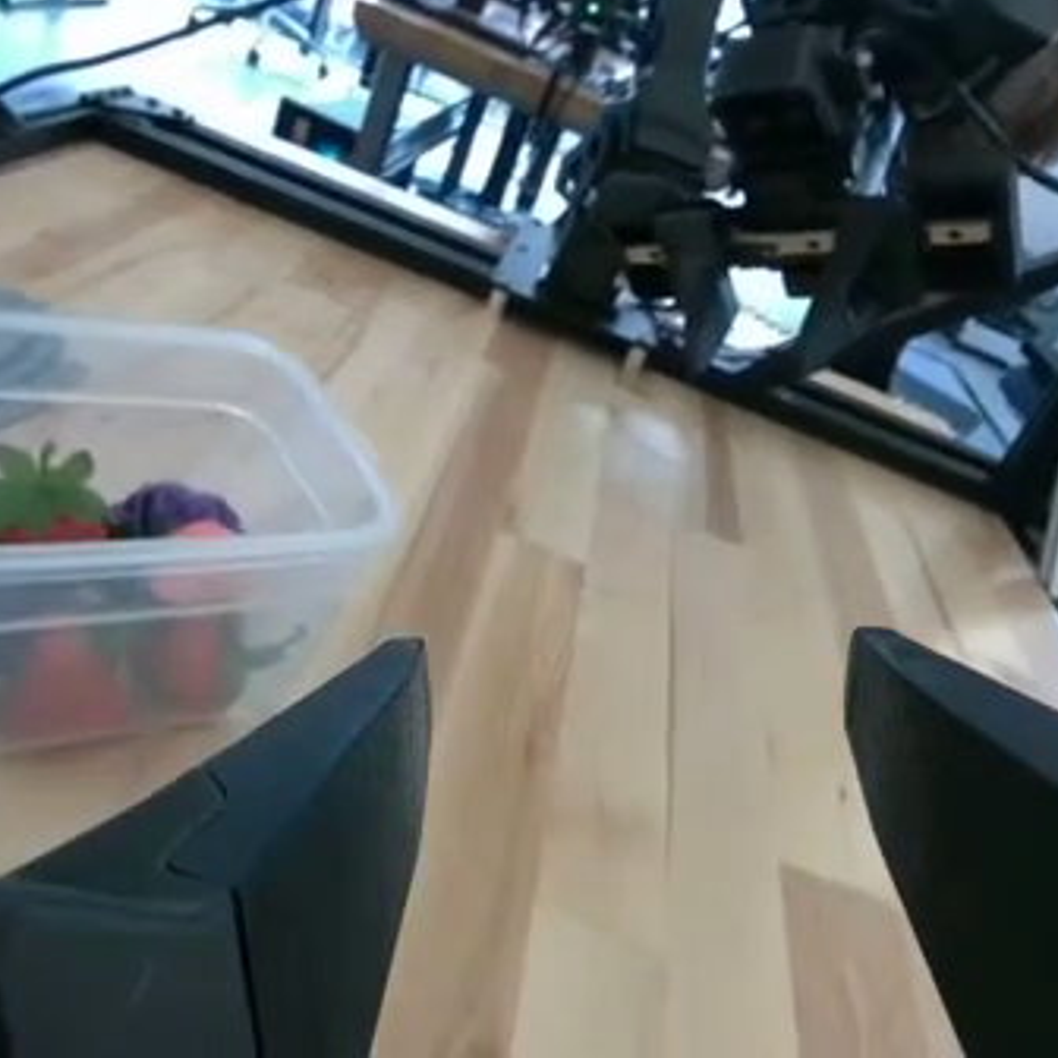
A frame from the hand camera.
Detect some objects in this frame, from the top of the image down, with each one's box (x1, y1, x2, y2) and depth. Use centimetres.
purple berry: [113, 482, 242, 538], 31.7 cm
red strawberry: [151, 520, 239, 605], 25.6 cm
red strawberry: [0, 627, 135, 740], 26.5 cm

